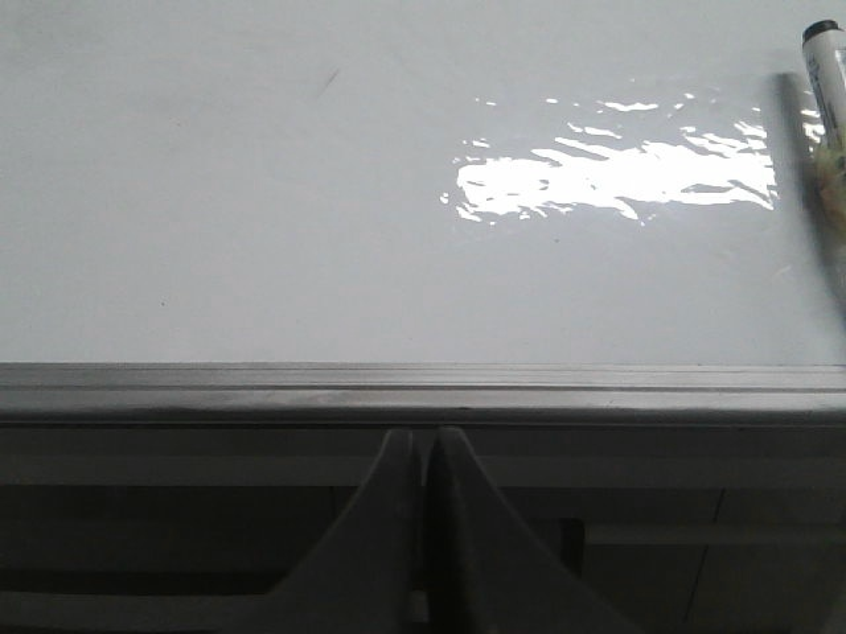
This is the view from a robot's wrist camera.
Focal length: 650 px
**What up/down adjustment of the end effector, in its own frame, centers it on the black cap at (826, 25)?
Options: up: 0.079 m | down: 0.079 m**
up: 0.079 m

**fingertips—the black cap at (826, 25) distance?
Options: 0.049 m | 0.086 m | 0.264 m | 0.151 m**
0.264 m

